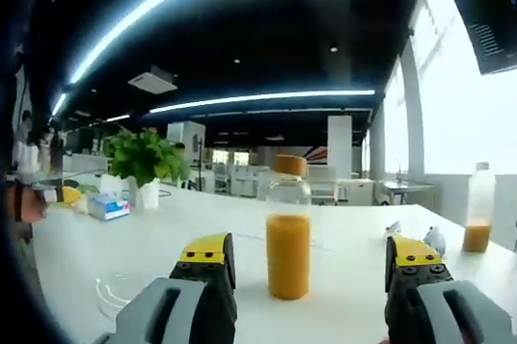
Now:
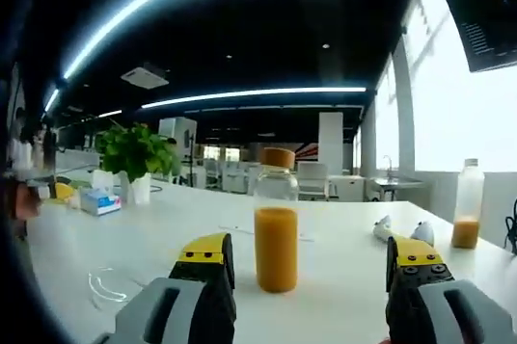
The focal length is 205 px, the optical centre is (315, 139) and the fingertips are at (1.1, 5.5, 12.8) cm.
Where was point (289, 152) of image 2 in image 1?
[301, 159]
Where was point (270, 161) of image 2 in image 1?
[283, 169]
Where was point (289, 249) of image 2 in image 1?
[300, 255]
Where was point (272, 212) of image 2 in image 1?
[283, 217]
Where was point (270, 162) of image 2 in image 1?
[283, 170]
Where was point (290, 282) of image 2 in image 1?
[301, 289]
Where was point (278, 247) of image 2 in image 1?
[289, 252]
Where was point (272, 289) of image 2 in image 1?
[283, 295]
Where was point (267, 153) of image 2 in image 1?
[279, 161]
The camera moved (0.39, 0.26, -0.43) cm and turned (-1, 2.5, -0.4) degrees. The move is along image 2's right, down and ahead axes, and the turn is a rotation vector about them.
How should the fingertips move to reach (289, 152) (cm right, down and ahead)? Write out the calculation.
Match in image 1: (301, 159)
Lens distortion: small
Corrected for the turn = (301, 159) rotated by (1, -2.5, 0.4) degrees = (292, 155)
Parallax in x = 292 - 289 = 3 px, too small to triangulate
Depth by eye ~ 28.2 cm
Right of the camera = (x - centre x) * depth / focal length = (289 - 315) * 28.2 / 205 = -3.6 cm
Down from the camera = (y - centre y) * depth / focal length = (152 - 139) * 28.2 / 205 = 1.8 cm
Offset = (right, down, depth) - fingertips = (-3.6, 1.8, 28.2) - (1.1, 5.5, 12.8) = (-4.7, -3.7, 15.4) cm
Between the fingers? no
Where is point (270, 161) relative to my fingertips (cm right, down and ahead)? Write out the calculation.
Match in image 1: (283, 169)
Lens distortion: small
Corrected for the turn = (283, 169) rotated by (1, -2.5, 0.4) degrees = (274, 165)
Parallax in x = 274 - 270 = 4 px, too small to triangulate
Depth by eye ~ 27.4 cm
Right of the camera ~ -6.2 cm
Down from the camera ~ 3.0 cm
Offset = (right, down, depth) - fingertips = (-6.2, 3.0, 27.4) - (1.1, 5.5, 12.8) = (-7.3, -2.5, 14.6) cm
Between the fingers? no
